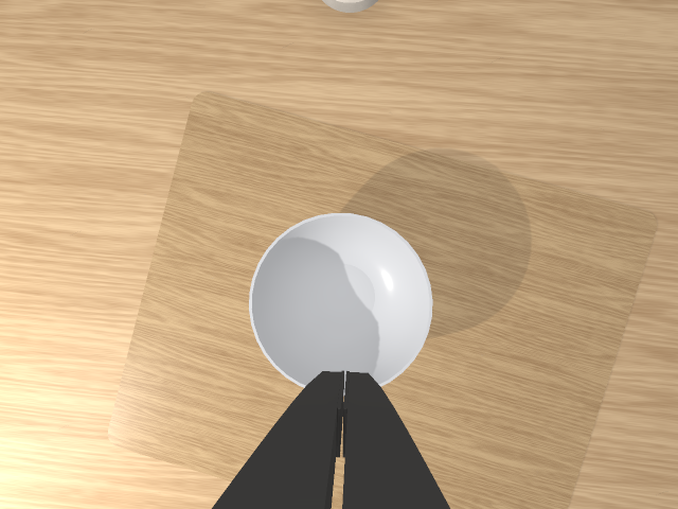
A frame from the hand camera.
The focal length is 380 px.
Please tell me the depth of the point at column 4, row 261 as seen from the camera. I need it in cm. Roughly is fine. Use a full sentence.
From where the picture was taken, the point at column 4, row 261 is about 46 centimeters away.

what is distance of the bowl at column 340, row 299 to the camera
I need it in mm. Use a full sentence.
The camera is separated from the bowl at column 340, row 299 by 443 millimeters.

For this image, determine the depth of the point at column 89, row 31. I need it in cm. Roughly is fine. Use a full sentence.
The range from the camera to the point at column 89, row 31 is 45 centimeters.

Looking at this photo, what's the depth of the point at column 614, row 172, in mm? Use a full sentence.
The distance between the lens and the point at column 614, row 172 is 430 millimeters.

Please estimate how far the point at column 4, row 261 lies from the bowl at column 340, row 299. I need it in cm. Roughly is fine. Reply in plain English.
Straight-line distance, the point at column 4, row 261 to the bowl at column 340, row 299: 42 centimeters.

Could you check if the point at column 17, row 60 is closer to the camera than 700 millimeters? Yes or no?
Yes

